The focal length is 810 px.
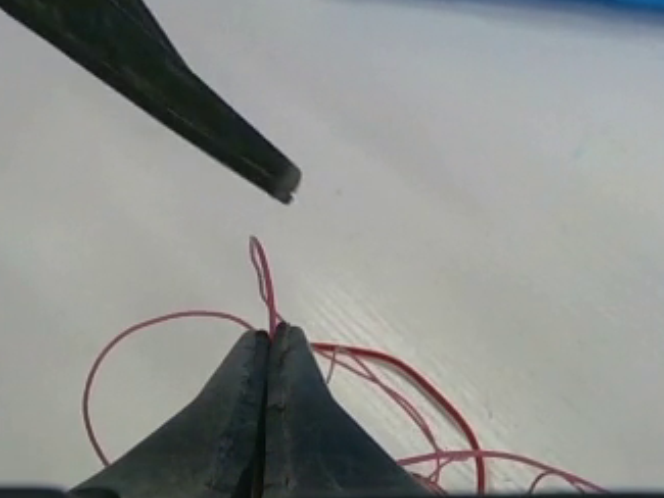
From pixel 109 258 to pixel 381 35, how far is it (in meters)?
0.206

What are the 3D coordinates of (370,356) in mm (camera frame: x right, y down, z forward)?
(18, 52, 392)

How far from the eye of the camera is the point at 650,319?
366 mm

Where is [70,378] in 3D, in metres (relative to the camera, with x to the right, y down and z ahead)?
(-0.141, 0.070, 0.429)

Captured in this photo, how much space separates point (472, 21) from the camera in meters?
0.469

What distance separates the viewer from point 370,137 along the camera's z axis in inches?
17.71

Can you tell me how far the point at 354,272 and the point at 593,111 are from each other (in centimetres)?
14.9

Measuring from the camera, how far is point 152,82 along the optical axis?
0.116 metres

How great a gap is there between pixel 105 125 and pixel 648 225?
325mm

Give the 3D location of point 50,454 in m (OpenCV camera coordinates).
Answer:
(-0.146, 0.106, 0.412)

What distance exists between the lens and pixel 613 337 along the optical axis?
36.6cm

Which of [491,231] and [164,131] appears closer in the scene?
[491,231]

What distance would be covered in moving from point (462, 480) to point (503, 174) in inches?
6.16

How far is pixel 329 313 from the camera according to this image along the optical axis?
1.337 feet

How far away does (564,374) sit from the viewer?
364mm

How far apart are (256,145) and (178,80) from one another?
1.6 centimetres

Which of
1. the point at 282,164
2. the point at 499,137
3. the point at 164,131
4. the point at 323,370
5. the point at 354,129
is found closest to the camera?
the point at 282,164

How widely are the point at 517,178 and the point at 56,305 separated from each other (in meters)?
0.263

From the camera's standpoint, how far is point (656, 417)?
1.136ft

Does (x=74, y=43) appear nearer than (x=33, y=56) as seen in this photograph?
Yes

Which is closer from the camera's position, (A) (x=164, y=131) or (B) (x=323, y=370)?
(B) (x=323, y=370)

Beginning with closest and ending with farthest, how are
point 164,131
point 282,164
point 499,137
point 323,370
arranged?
point 282,164, point 323,370, point 499,137, point 164,131

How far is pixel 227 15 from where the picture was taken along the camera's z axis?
523mm
